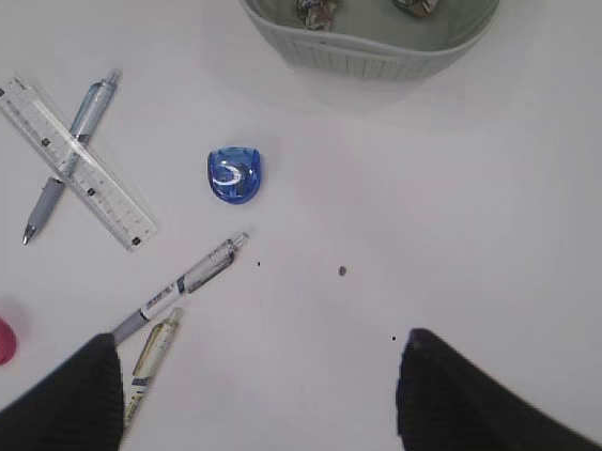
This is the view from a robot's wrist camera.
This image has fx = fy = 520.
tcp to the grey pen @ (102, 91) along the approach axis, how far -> 30.9 centimetres.
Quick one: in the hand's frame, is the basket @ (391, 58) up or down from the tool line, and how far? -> It's 4.2 centimetres up in the gripper's frame.
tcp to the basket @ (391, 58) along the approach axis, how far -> 20.6 centimetres.
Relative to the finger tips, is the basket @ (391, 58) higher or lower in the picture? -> The basket @ (391, 58) is higher in the picture.
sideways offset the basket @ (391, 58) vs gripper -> It comes to 7.9 centimetres right.
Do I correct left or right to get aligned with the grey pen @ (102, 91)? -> Pretty sure it's left.
